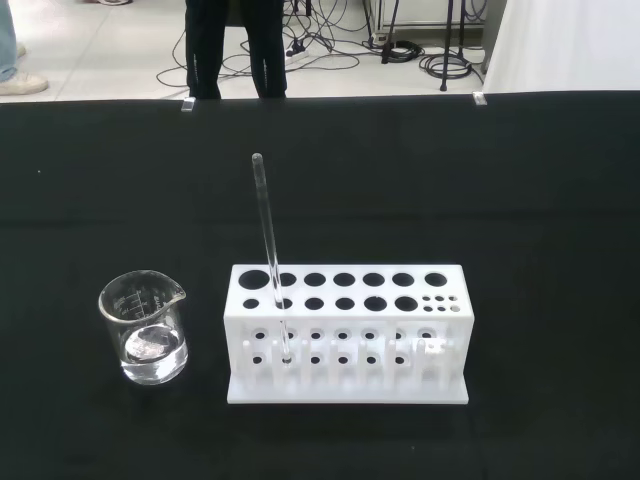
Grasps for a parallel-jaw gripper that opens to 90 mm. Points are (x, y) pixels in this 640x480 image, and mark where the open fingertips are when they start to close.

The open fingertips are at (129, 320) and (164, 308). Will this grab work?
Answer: No

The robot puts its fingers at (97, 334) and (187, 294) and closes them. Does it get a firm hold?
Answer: Yes

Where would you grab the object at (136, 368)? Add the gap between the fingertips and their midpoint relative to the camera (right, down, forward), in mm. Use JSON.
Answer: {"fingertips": [[97, 329], [194, 301]], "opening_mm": 90, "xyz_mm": [-165, 70, 578]}

